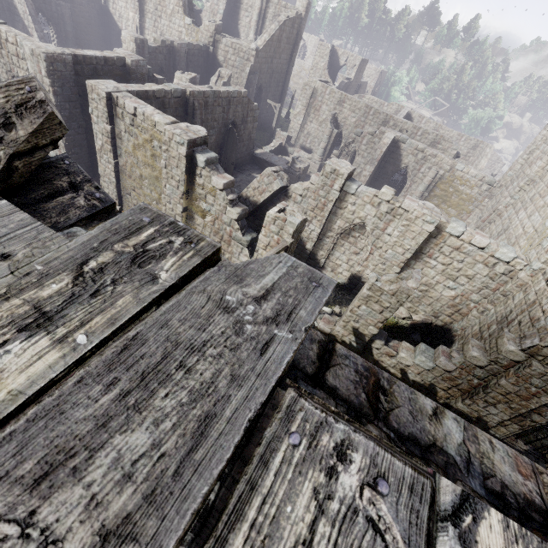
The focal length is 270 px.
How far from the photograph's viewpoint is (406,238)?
13.3 m

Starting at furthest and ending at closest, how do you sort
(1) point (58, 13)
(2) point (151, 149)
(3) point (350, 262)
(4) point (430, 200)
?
(1) point (58, 13) → (4) point (430, 200) → (3) point (350, 262) → (2) point (151, 149)

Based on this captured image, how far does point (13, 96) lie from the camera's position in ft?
5.80

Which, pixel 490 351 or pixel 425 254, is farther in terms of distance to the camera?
pixel 425 254

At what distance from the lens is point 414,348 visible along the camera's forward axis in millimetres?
11375

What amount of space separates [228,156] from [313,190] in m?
9.97

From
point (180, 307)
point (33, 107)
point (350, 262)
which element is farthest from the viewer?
point (350, 262)

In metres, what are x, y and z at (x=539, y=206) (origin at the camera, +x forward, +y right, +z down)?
(14.52, 14.08, -3.56)

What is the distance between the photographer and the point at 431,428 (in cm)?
165

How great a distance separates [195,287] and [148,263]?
0.27 meters

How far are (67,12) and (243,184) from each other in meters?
26.8

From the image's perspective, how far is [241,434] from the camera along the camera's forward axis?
865mm

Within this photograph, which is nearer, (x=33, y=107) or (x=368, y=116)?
(x=33, y=107)

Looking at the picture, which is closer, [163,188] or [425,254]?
[163,188]

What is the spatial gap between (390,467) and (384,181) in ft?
94.0

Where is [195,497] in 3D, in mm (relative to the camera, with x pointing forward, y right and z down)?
(735, -210, 599)

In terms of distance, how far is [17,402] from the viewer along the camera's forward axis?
0.83 meters

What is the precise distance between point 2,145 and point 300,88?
69.9 m

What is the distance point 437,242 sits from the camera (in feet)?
42.7

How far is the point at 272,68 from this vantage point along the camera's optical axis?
31078mm

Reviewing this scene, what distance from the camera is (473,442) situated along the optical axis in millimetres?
1660

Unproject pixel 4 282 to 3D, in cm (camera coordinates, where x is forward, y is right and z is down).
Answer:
(113, -111, 3)

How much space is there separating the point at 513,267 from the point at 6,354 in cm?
1586
